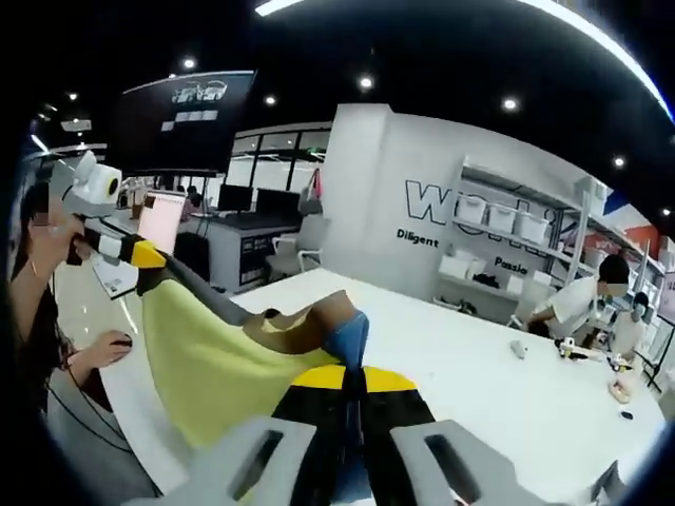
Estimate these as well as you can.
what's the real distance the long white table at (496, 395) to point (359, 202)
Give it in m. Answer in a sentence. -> The 3D distance between the long white table at (496, 395) and point (359, 202) comes to 2.47m.
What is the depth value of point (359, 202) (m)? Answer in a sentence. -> Point (359, 202) sits 2.63m from the camera.
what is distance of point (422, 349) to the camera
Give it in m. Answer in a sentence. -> Point (422, 349) appears at a camera distance of 0.67m.
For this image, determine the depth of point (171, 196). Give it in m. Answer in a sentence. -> Relative to the camera, point (171, 196) sits at a depth of 0.54m.
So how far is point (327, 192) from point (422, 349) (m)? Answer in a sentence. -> Measured in 3D, the distance from point (327, 192) to point (422, 349) is 2.42m.
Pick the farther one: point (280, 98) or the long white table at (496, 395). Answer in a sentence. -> In terms of distance to the camera, between point (280, 98) and the long white table at (496, 395) the larger belongs to point (280, 98).
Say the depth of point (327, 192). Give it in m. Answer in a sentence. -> The distance from the camera to point (327, 192) is 2.71m.
